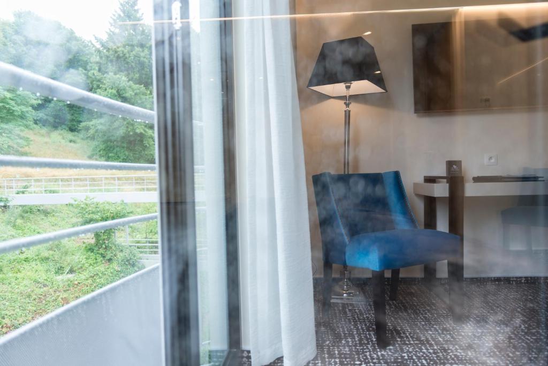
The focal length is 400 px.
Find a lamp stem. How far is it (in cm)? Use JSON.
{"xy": [345, 171], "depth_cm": 214.0}
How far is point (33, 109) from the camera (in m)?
0.948
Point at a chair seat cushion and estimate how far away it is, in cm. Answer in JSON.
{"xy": [401, 248], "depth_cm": 206.5}
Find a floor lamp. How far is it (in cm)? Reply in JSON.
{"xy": [347, 81], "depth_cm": 212.5}
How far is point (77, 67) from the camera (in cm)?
109.8
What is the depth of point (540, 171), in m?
2.221
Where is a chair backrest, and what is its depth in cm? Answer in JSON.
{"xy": [358, 208], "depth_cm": 212.5}
